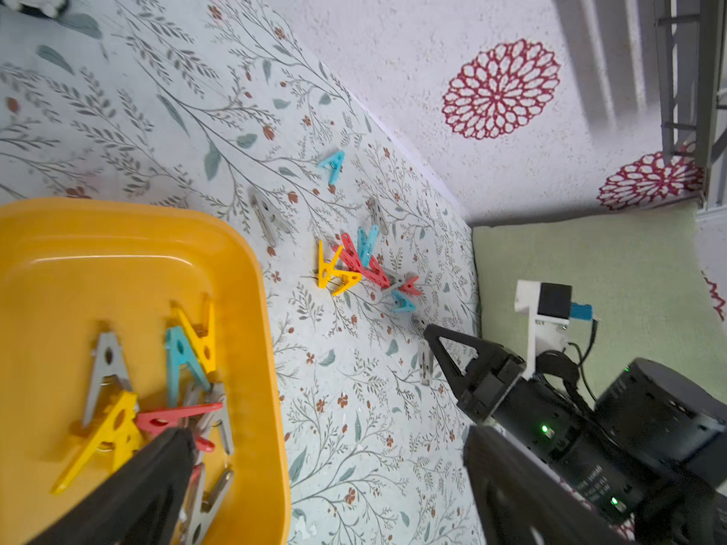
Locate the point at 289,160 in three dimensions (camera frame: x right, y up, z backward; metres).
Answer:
(-0.093, 0.129, -0.366)

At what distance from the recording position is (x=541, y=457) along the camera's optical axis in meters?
0.281

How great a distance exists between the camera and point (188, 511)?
21.5 centimetres

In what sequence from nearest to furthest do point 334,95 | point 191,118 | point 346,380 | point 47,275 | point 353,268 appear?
point 47,275 < point 191,118 < point 346,380 < point 353,268 < point 334,95

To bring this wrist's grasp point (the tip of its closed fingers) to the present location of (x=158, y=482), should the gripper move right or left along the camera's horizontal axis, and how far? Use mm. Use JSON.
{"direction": "left", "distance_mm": 42}

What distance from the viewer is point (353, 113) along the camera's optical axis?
49.4cm

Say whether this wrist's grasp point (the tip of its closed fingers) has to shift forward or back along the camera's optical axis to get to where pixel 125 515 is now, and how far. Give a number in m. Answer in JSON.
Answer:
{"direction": "back", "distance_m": 0.035}

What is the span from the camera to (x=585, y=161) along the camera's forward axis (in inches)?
25.33

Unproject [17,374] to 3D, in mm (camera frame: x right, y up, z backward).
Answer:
(-201, -56, -158)

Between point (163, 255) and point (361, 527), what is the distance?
35.1 cm

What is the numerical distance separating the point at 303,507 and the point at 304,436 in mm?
60

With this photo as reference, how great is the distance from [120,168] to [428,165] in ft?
1.884

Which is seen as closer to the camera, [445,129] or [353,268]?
[353,268]

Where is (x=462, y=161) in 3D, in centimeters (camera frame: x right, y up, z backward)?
(20.4, 21.9, -66.3)

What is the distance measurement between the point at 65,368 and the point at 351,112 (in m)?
0.463

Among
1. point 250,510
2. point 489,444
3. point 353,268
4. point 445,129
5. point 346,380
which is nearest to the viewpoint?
point 489,444

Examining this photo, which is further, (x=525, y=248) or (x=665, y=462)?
(x=525, y=248)

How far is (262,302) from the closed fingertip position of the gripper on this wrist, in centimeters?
15.2

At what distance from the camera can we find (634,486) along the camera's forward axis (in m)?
0.245

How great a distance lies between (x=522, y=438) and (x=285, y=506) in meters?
0.212

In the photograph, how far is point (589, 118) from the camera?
55.9 centimetres

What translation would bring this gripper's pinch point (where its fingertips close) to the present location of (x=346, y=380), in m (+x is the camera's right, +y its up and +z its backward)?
(-0.014, -0.074, -0.279)

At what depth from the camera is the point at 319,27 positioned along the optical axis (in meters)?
0.447

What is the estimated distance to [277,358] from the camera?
1.001 feet

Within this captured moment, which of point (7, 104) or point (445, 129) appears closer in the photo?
point (7, 104)

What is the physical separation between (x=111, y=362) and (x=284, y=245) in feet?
0.616

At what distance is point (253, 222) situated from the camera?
1.020 feet
